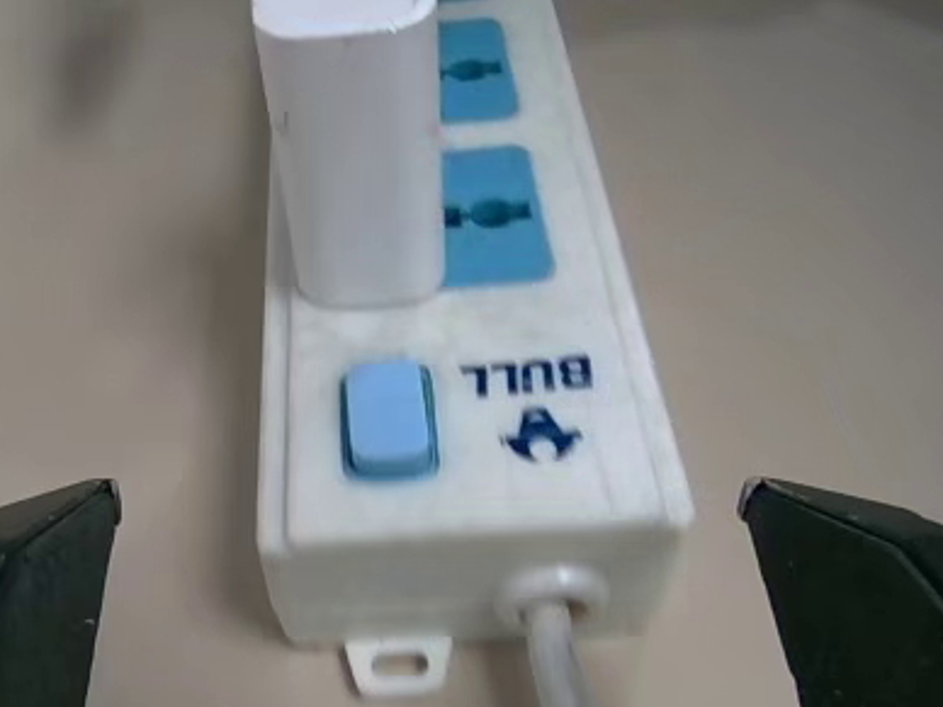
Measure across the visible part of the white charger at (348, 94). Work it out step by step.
Physical span ≈ 2.5 cm
Opposite edges: (265, 96), (437, 93)
Apparent span = √((437 - 265)² + (96 - 93)²) = 172 px
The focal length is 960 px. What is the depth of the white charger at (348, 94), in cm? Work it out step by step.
Distance from the camera = focal length × physical span / apparent span = 960 × 2.5 / 172 = 14.0 cm
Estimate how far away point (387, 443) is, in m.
0.15
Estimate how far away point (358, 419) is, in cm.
14.9
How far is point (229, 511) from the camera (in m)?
0.19
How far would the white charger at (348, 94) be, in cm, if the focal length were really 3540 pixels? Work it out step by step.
Distance from the camera = focal length × physical span / apparent span = 3540 × 2.5 / 172 = 51.5 cm
